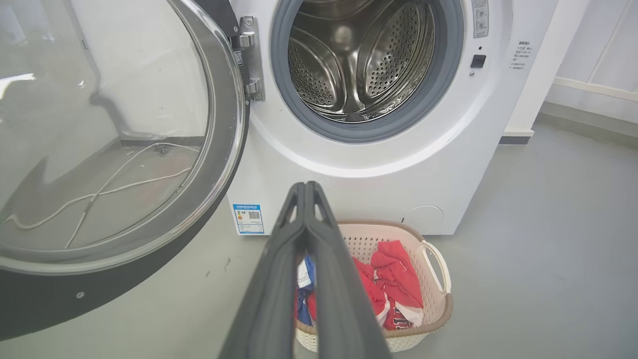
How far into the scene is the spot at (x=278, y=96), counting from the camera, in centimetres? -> 48.1cm
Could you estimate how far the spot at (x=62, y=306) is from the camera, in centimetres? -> 26.4cm
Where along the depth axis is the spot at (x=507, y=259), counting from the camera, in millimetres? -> 649mm
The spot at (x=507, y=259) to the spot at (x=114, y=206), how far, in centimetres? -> 86.9cm
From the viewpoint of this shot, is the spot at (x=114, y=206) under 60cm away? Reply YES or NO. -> YES
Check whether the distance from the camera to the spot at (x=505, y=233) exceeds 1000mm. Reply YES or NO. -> NO
